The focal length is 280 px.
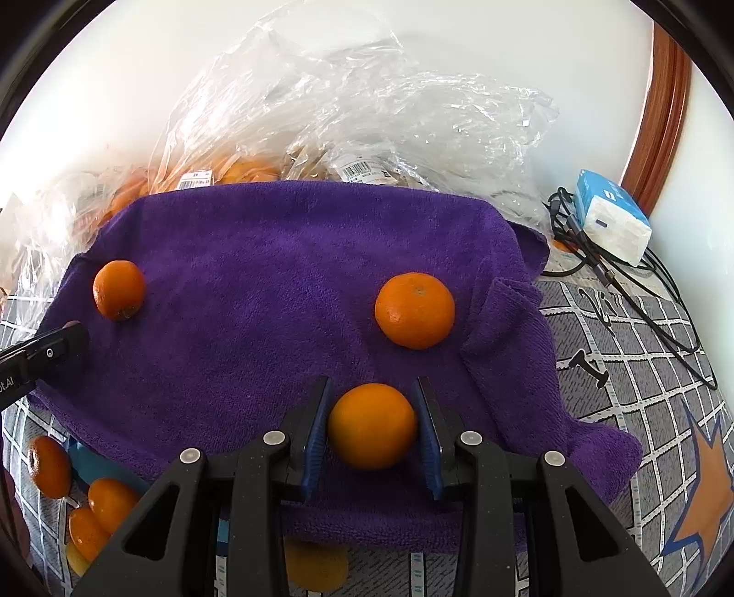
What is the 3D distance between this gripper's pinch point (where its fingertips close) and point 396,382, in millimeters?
11

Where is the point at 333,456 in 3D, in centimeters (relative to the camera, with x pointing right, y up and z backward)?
(-1.7, -6.1, -10.8)

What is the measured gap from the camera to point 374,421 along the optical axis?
3.55 inches

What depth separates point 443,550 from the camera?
63mm

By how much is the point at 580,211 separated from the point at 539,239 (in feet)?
0.578

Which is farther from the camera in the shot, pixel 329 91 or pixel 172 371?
pixel 329 91

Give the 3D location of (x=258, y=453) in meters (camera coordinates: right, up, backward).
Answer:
(-0.031, -0.039, -0.066)

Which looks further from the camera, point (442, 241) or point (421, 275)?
point (442, 241)

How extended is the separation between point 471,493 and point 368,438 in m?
0.041

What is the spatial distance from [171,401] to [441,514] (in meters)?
0.140

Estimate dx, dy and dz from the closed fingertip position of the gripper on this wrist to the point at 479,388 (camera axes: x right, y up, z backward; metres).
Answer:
(0.052, -0.001, -0.001)

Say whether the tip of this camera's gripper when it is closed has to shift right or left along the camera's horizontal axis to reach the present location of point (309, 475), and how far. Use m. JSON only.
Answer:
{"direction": "left", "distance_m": 0.018}

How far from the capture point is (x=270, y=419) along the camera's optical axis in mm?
117

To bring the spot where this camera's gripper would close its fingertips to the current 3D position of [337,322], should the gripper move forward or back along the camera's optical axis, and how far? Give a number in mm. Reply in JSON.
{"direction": "forward", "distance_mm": 19}

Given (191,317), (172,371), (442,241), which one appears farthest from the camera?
(442,241)

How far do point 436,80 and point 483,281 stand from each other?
201 millimetres

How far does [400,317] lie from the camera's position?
131 mm

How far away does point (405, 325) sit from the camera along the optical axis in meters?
0.130

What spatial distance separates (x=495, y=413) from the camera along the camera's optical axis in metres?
0.119

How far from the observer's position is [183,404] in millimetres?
115

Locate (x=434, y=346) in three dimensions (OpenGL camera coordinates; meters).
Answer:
(0.032, -0.018, -0.145)

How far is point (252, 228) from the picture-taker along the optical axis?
0.669 ft

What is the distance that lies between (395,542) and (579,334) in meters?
0.167

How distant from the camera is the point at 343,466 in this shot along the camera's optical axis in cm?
10.6

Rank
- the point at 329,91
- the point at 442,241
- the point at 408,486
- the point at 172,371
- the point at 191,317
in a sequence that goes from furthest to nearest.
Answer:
the point at 329,91, the point at 442,241, the point at 191,317, the point at 172,371, the point at 408,486
